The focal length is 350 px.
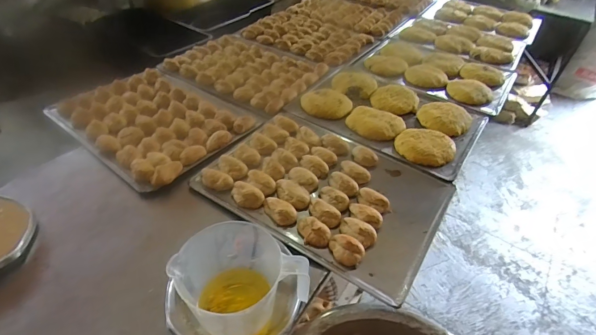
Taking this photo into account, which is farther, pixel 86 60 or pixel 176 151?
pixel 86 60

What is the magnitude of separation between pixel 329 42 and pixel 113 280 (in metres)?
1.052

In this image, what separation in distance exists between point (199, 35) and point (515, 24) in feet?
6.999

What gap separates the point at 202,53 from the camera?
3.658 feet

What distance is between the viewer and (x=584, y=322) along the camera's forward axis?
1459 mm

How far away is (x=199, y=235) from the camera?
1.504ft

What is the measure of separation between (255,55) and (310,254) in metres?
0.748

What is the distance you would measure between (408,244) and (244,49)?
825 millimetres

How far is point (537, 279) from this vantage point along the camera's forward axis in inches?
64.08

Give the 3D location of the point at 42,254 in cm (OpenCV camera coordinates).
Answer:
(-41.7, 14.2, 56.7)

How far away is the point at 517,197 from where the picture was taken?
202.2 cm

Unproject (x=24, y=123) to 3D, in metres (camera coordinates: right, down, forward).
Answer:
(-1.635, -0.261, 2.079)

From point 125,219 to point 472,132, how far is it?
2.695 feet

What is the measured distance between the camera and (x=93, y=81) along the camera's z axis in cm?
238.7

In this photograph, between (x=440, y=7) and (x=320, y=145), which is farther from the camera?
(x=440, y=7)

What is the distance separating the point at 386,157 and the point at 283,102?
31.3cm

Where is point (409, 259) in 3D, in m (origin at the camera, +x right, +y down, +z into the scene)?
(0.191, 0.157, 0.592)

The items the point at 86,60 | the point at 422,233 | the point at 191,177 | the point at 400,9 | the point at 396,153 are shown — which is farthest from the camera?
the point at 86,60

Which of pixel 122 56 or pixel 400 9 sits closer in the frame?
pixel 400 9

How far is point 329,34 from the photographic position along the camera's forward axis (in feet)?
4.347

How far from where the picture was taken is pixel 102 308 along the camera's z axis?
1.644 ft

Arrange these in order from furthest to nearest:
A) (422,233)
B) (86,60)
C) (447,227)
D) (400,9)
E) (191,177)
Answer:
1. (86,60)
2. (447,227)
3. (400,9)
4. (191,177)
5. (422,233)

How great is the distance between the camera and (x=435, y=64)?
1.159 meters
